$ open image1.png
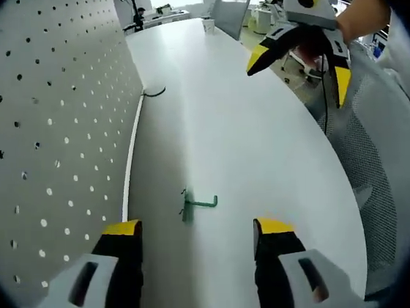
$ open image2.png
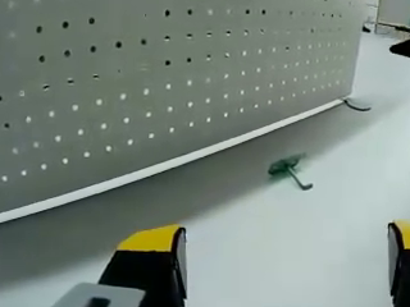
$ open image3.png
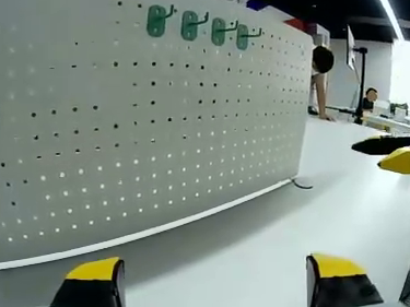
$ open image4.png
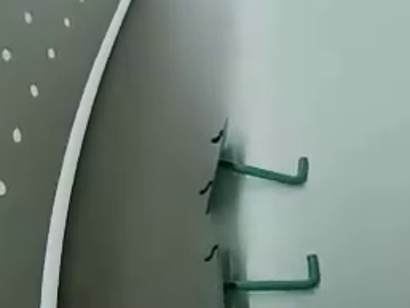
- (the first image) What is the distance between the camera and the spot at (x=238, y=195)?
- About 192 millimetres.
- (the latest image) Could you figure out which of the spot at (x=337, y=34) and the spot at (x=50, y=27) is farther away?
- The spot at (x=337, y=34).
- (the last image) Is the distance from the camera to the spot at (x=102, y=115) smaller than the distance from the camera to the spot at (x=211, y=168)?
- No.
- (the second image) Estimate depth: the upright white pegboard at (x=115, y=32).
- About 228 millimetres.
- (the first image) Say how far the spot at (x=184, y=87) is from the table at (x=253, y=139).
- About 209 millimetres.
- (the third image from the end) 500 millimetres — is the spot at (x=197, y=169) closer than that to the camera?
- Yes.
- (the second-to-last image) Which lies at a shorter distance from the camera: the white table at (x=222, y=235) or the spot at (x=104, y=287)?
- The spot at (x=104, y=287).
